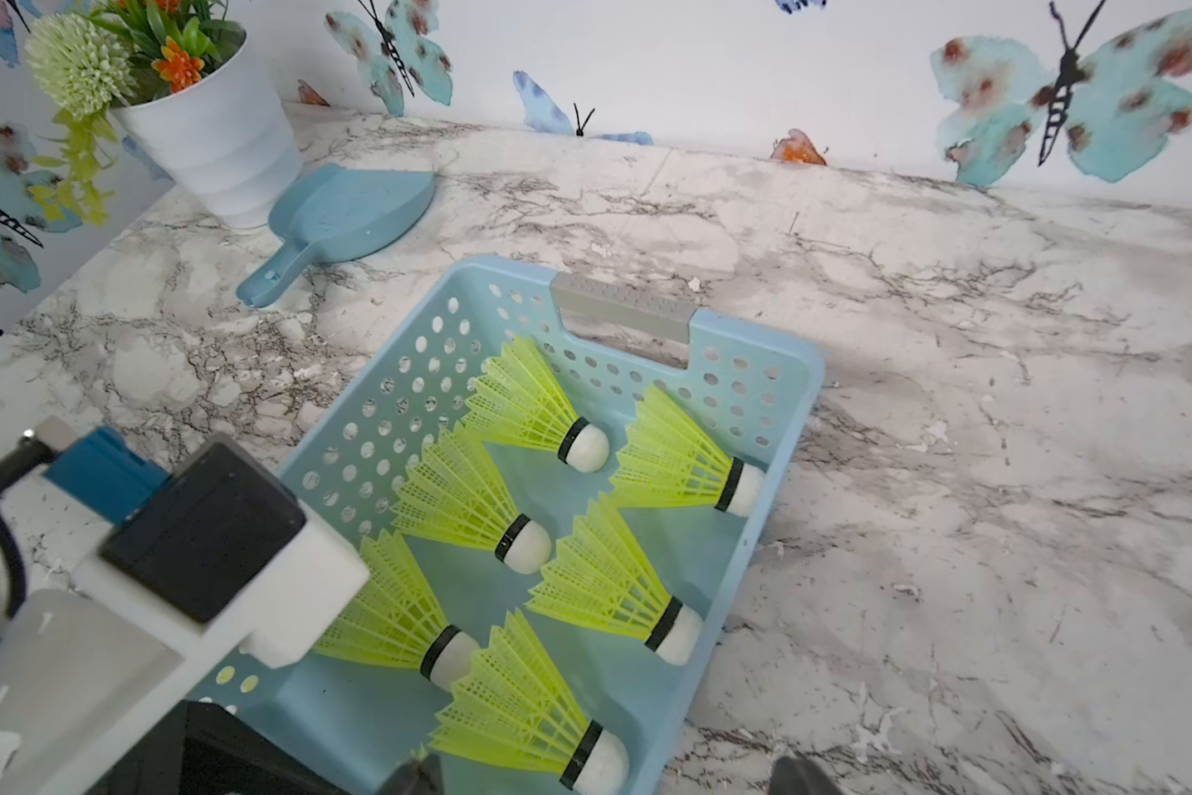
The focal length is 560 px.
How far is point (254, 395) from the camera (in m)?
0.414
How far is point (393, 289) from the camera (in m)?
0.450
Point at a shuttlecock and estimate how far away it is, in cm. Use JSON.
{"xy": [515, 723], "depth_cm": 25.0}
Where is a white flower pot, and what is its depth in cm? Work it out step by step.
Position in the image: (217, 132)
Opposite edges: (171, 176), (284, 115)
Span in pixels = sqrt((284 - 171)**2 + (176 - 115)**2) = 128 px
True span ~ 10.6 cm
Distance from the camera = focal length * true span / span in pixels = 560 * 10.6 / 128 = 46.4 cm
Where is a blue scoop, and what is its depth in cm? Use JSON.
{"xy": [333, 225], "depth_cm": 50.2}
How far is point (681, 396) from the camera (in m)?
0.295
